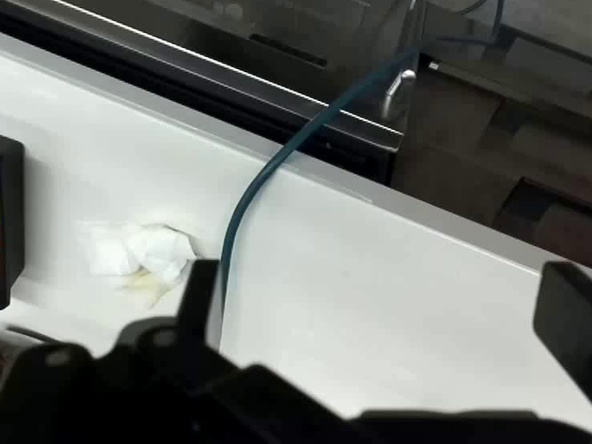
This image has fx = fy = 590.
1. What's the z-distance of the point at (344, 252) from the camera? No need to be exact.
About 19 inches from the camera.
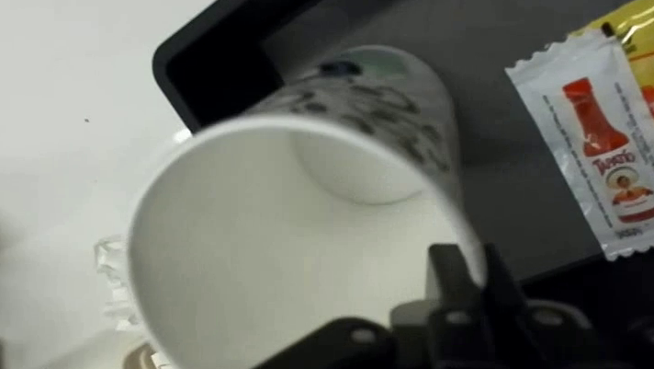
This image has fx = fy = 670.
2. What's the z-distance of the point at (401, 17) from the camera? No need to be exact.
About 10 inches from the camera.
